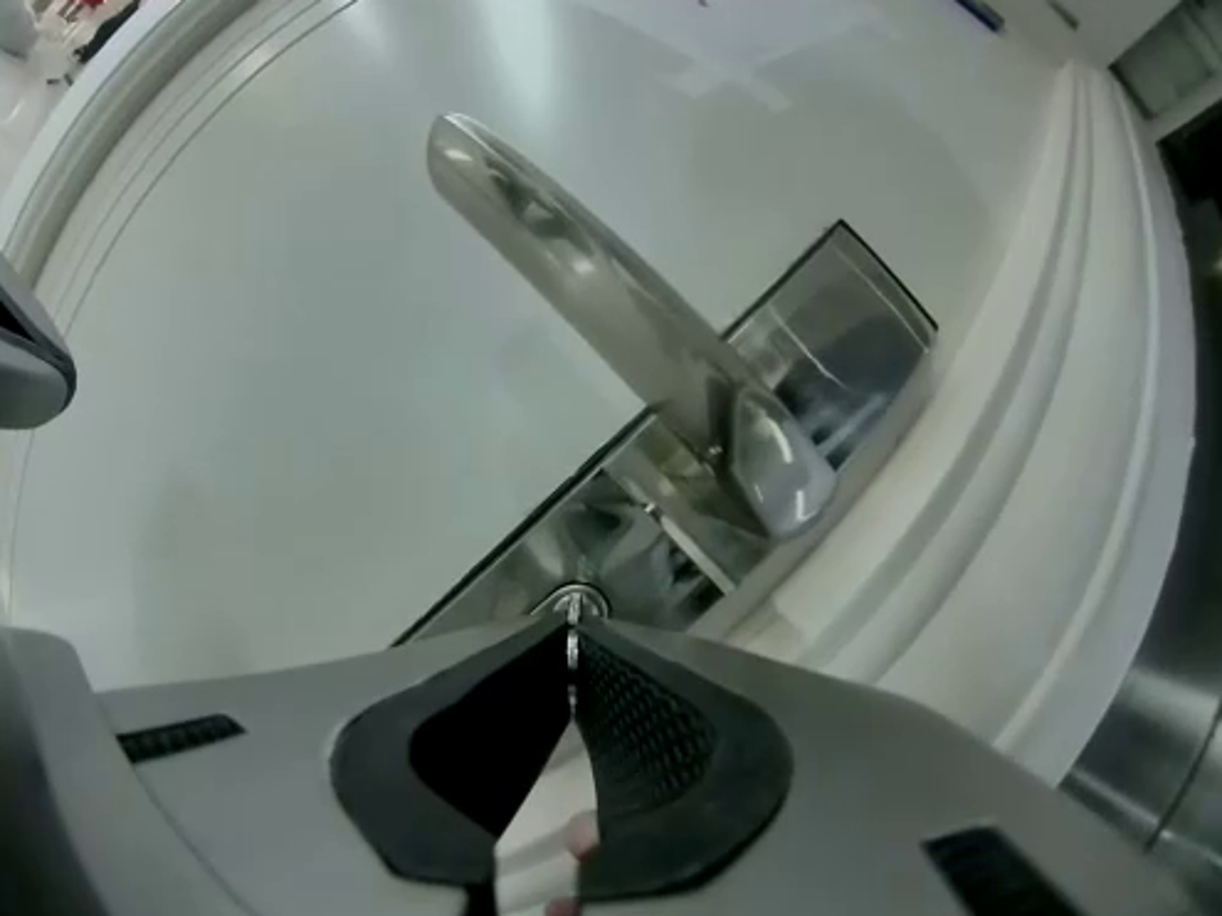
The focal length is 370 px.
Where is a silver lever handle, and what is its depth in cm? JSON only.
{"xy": [682, 369], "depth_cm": 7.2}
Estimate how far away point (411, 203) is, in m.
0.154
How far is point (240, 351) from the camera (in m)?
0.153
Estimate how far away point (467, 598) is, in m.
0.131
